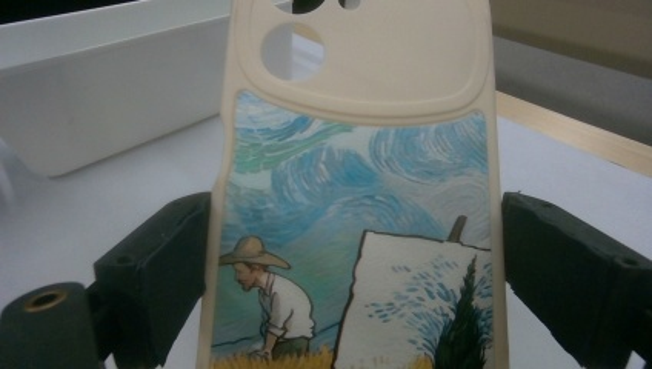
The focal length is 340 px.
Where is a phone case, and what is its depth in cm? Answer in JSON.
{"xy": [355, 275], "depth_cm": 7.1}
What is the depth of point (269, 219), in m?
0.073
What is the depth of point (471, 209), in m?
0.076
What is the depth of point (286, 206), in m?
0.073
